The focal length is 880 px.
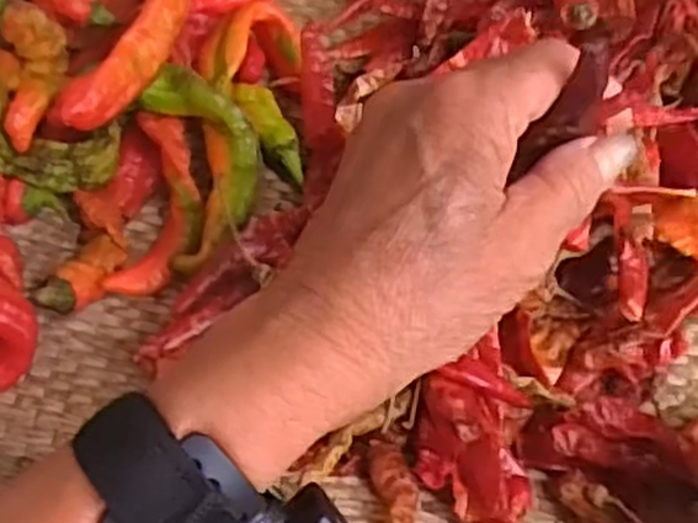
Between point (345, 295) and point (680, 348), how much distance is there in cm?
22.8

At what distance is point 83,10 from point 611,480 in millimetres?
315

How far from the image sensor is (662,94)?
17.59 inches

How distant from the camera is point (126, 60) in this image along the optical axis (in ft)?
1.30

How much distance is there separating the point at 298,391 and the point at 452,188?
0.07 metres

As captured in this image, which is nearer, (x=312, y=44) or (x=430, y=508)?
(x=430, y=508)

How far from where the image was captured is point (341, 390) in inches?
9.03

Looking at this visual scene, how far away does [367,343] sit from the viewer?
22.9 cm

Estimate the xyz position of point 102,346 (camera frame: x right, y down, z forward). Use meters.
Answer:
(-0.107, 0.037, 0.376)

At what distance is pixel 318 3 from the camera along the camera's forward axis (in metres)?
0.51

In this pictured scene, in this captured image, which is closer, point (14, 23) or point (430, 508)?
point (430, 508)

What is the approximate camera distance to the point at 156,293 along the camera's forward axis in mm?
392

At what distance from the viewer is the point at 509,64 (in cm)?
25.1

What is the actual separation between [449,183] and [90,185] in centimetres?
22.0

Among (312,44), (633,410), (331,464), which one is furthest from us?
(312,44)

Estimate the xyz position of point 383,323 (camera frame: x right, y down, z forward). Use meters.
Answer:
(0.009, 0.016, 0.229)

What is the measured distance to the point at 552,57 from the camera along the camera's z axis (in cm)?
25.8

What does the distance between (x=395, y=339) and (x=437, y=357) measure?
0.01 metres

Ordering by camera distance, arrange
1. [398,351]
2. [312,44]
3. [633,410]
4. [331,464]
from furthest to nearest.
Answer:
1. [312,44]
2. [633,410]
3. [331,464]
4. [398,351]

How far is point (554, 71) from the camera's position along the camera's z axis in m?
0.26

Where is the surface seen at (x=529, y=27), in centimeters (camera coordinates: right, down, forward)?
(8.5, -11.0, 43.1)

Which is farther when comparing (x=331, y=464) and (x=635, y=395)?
(x=635, y=395)

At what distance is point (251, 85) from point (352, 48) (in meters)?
0.07
